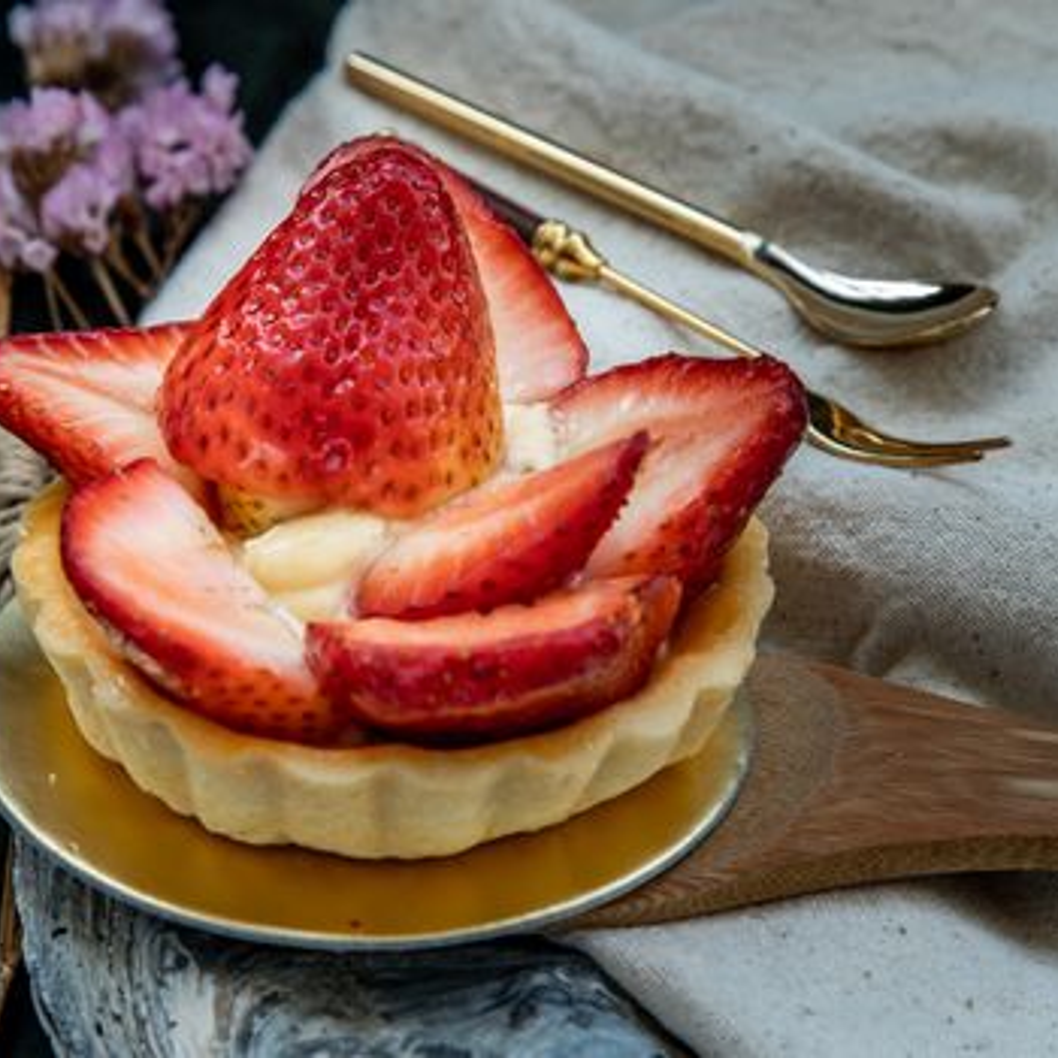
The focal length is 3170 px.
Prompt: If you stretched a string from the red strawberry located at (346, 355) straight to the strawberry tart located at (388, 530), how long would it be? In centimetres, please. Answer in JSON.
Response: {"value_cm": 1.9}

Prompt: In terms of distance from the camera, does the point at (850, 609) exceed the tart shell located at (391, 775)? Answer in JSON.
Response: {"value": true}

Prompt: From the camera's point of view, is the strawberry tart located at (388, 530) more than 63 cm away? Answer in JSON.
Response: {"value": false}

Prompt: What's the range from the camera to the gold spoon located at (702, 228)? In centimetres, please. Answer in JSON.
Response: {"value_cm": 45.2}

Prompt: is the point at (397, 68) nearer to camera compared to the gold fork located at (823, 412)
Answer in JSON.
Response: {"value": false}

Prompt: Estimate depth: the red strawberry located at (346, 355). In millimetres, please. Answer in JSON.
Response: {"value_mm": 338}

